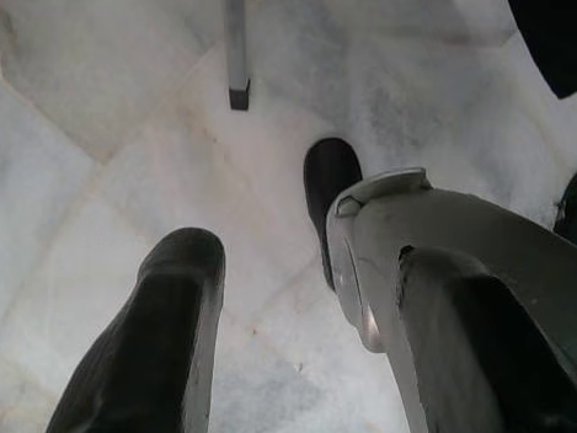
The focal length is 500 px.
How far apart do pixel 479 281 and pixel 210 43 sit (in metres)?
0.578

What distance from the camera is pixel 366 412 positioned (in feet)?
2.141

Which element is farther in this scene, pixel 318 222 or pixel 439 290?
pixel 318 222

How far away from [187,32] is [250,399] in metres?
0.470

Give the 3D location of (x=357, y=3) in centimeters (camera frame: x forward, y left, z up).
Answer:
(59.7, -8.3, 25.6)

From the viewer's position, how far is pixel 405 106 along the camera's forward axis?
2.007 ft

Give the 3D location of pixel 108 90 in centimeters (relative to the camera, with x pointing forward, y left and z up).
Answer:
(60.6, 22.2, 15.6)

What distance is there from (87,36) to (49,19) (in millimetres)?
52

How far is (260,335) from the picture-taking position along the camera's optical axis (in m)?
0.643

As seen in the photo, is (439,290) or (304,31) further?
(304,31)

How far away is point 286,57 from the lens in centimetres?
60.3

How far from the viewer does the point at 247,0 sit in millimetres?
594

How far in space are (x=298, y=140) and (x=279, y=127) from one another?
28mm

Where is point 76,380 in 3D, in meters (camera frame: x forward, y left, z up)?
(0.062, 0.027, -0.021)

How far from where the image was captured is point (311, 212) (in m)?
0.618

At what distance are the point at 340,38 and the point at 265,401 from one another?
0.467 metres

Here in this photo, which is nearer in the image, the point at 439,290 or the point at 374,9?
the point at 439,290

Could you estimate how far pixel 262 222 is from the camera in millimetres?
626

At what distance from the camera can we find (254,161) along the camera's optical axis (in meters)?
0.617

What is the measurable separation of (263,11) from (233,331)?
1.309ft

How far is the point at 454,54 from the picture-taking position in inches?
23.85
